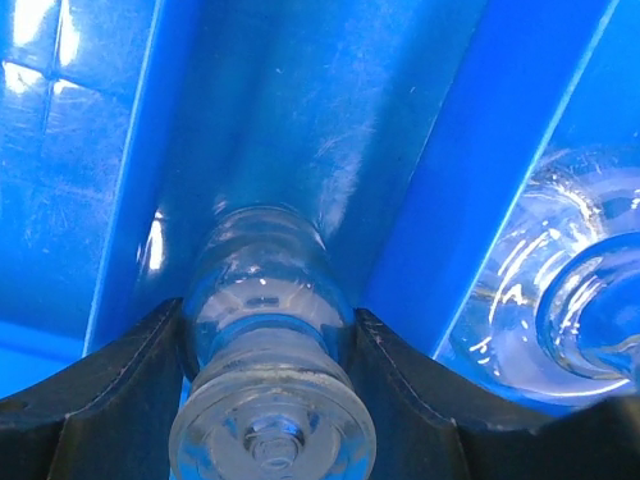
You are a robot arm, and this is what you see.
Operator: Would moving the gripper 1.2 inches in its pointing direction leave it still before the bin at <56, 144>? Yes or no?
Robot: Yes
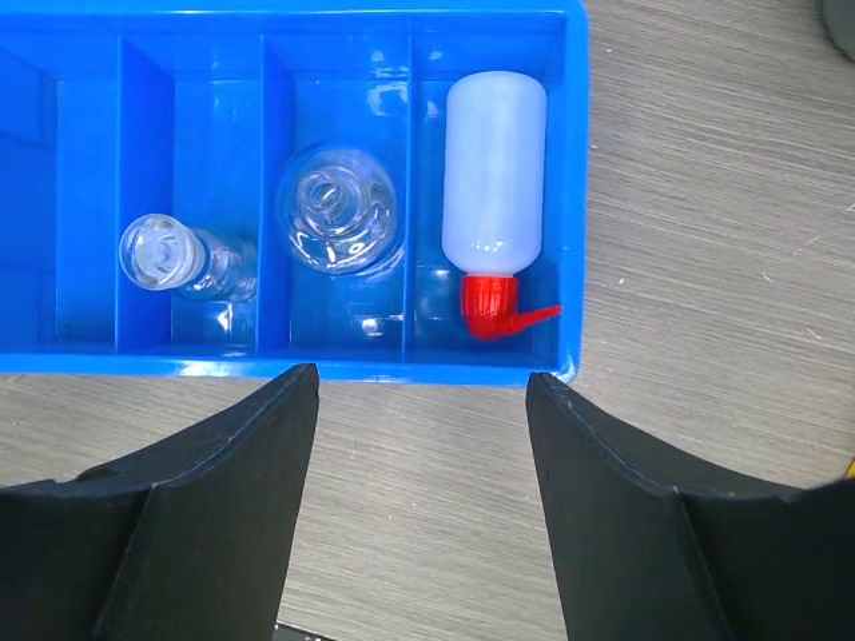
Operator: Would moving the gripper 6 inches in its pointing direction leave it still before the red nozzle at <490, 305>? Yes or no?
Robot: No
